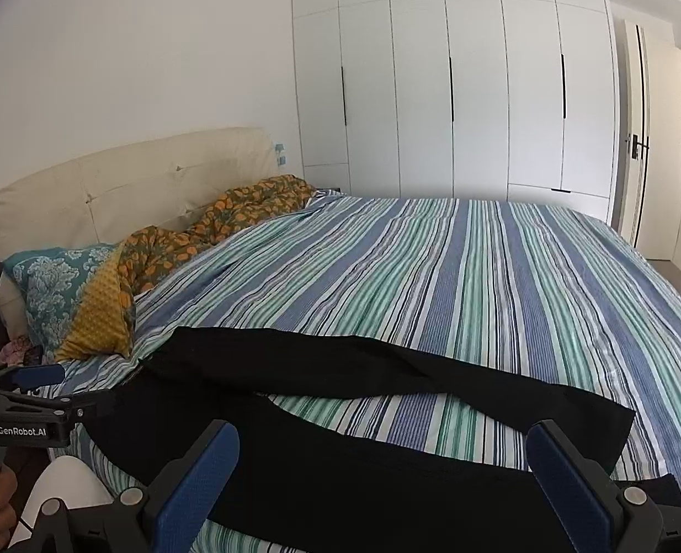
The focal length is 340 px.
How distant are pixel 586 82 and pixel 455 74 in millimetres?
931

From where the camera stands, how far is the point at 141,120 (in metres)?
1.23

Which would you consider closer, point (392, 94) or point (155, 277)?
point (155, 277)

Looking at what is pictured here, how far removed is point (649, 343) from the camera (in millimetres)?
467

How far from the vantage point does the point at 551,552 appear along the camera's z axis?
19.9 centimetres

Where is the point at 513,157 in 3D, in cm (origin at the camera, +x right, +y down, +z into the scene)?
(116.4, -87.1, 204.5)

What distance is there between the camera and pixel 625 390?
0.39 meters

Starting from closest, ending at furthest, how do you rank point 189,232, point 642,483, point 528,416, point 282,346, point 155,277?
point 642,483 → point 528,416 → point 282,346 → point 155,277 → point 189,232

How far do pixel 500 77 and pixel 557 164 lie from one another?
2.370ft

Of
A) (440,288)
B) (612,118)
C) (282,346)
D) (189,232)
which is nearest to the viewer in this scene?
(282,346)

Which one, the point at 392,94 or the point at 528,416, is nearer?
the point at 528,416

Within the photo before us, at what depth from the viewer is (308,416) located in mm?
473

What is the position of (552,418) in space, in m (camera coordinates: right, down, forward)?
(0.302, 0.196, 0.385)

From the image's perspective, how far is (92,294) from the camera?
73.2cm

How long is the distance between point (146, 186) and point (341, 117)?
171.1 centimetres

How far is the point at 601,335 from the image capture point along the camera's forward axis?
20.83 inches

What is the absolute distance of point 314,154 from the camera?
8.674 ft

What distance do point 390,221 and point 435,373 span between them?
96.8cm

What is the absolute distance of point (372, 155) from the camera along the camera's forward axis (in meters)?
2.47

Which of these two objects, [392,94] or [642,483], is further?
[392,94]

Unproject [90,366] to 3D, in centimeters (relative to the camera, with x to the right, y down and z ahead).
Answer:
(-62.7, 18.9, 64.9)

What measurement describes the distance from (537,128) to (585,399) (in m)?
2.15

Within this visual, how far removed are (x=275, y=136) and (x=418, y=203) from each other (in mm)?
1253
